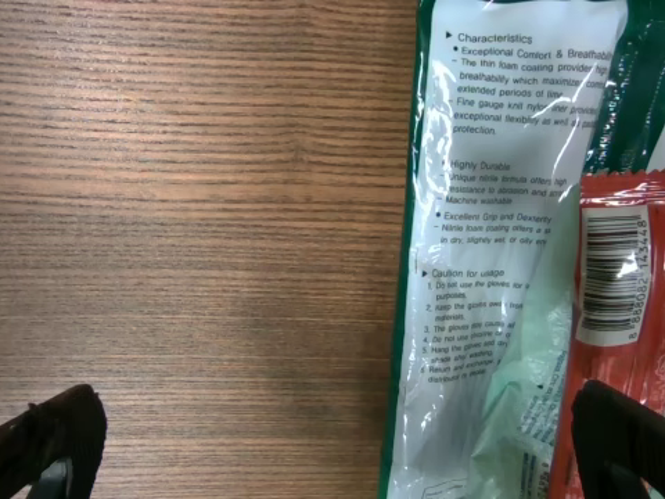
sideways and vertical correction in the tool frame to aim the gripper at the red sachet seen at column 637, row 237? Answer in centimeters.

right: 7 centimeters and up: 3 centimeters

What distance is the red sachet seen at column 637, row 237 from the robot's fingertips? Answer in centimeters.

8 centimeters

